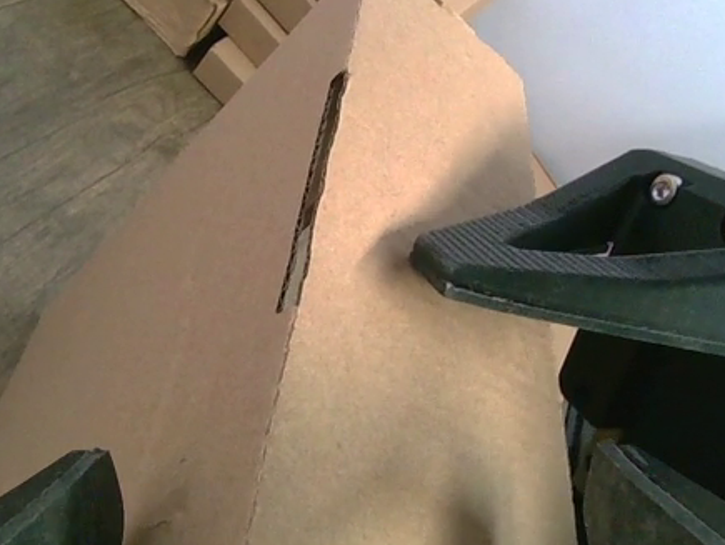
Relative to the camera, the point at (242, 47) sits at a depth of 482 mm.
When the point at (444, 489) and the point at (657, 239) are compared by camera distance, the farther is the point at (657, 239).
The segment joining the point at (427, 467) and the point at (270, 250) has a length of 47 mm.
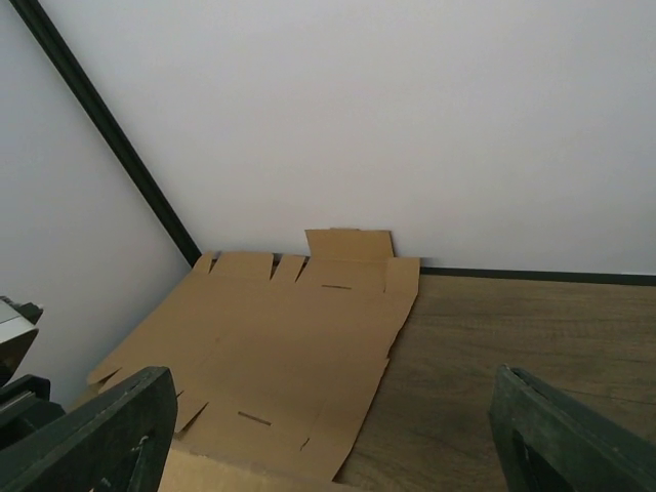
Relative to the camera, the point at (97, 120) sits at a depth of 769 mm.
When the point at (110, 286) and the point at (357, 438) are compared by camera distance, the farther is the point at (110, 286).
The segment joining the point at (97, 120) and the point at (110, 286) has a length of 330 mm.
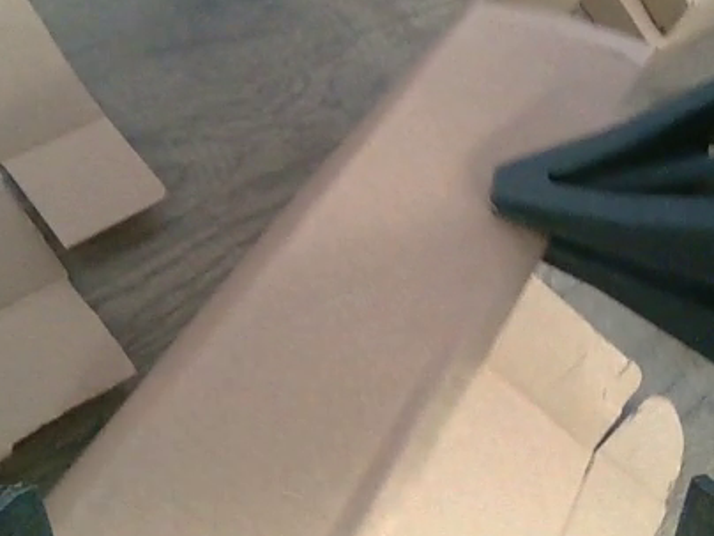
Relative to the camera, the point at (479, 191) sits at a depth of 192 mm.
When the point at (386, 466) and the point at (129, 338) are compared by camera distance, the farther is the point at (129, 338).
The segment joining the point at (327, 361) and the point at (561, 34) has a length of 145 mm.
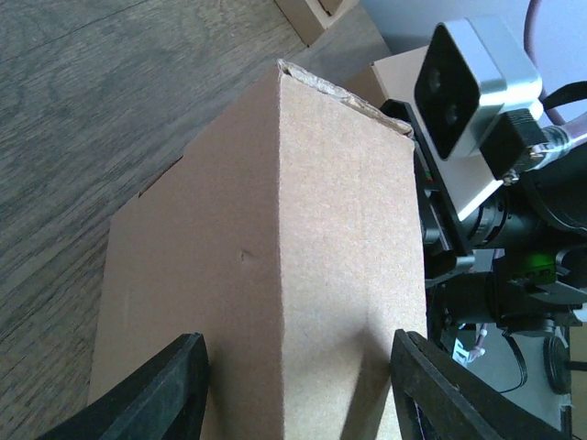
Relative to the camera, the point at (279, 82) sits at a depth of 92 mm.
When the point at (284, 334) and the point at (124, 36) are compared by camera distance, the farther is the point at (124, 36).
The segment joining the point at (124, 36) and the point at (484, 34) has a length of 241 mm.
